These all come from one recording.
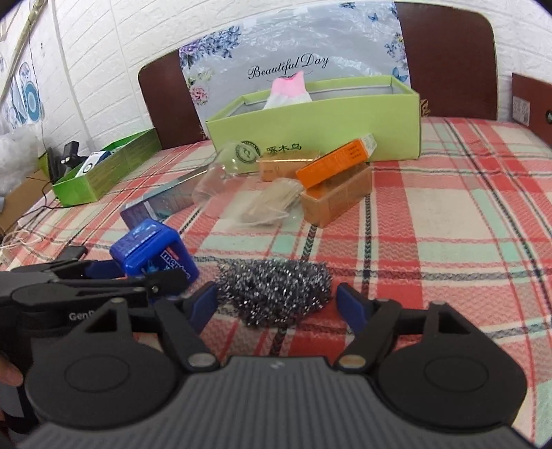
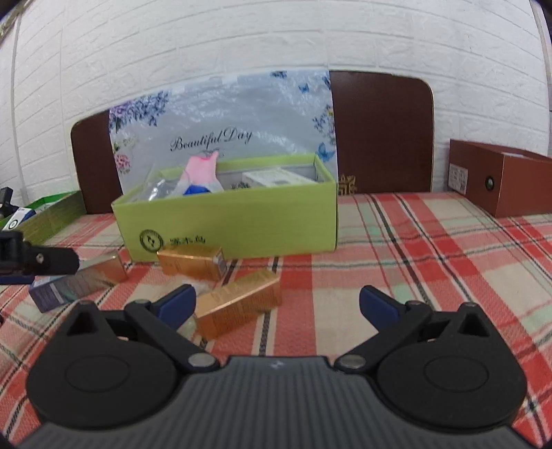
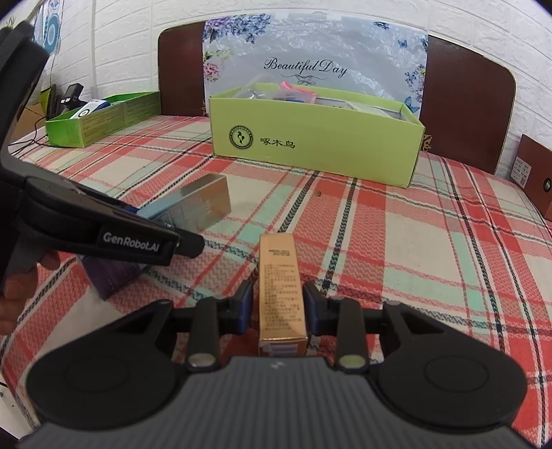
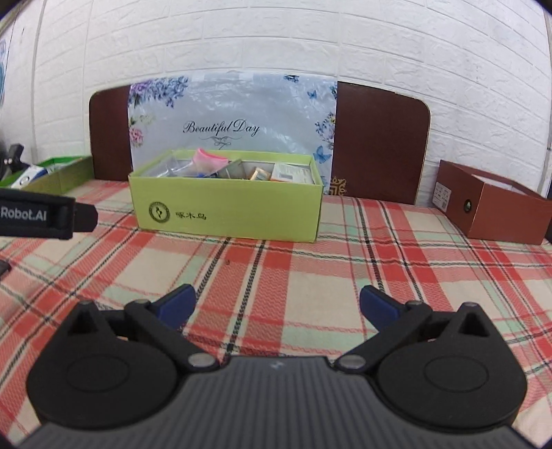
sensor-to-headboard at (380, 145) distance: 0.478 metres.
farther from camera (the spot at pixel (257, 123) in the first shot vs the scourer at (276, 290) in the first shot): The spot at pixel (257, 123) in the first shot.
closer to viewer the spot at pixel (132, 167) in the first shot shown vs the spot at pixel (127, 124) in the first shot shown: The spot at pixel (132, 167) in the first shot shown.
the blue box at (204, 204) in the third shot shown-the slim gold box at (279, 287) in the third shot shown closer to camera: The slim gold box.
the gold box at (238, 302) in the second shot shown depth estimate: 0.199 metres.
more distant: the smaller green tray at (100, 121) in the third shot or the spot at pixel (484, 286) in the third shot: The smaller green tray at (100, 121) in the third shot.
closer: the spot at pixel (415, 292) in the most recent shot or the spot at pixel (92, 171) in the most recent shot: The spot at pixel (415, 292) in the most recent shot.
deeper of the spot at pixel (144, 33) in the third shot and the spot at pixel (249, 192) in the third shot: The spot at pixel (144, 33) in the third shot.
